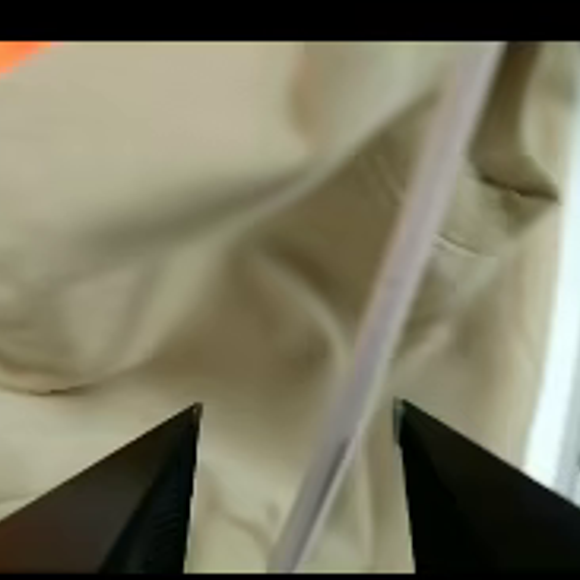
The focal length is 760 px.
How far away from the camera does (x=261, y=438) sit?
0.310 m

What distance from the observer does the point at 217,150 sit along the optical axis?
282 millimetres

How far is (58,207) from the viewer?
10.65 inches

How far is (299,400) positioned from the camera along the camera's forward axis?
31.1cm

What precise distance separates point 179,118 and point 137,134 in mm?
16

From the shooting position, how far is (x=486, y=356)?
0.369 metres

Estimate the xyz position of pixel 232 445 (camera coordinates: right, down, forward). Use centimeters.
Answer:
(-2.3, 6.3, 30.8)

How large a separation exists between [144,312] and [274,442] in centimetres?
7.5

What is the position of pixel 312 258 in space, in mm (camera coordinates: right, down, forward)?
(9, -13, 310)

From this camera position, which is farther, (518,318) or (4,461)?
(518,318)

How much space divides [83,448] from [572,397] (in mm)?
267

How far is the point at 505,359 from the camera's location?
371mm

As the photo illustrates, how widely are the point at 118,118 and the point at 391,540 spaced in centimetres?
20.6

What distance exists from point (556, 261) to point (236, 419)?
8.11 inches

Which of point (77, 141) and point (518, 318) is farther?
point (518, 318)

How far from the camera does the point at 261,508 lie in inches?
12.10

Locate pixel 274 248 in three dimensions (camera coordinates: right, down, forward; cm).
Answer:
(-0.6, -1.7, 31.0)

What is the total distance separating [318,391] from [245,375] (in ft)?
0.100

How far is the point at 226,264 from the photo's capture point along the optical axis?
0.308 m

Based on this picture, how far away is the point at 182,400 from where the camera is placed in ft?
1.002
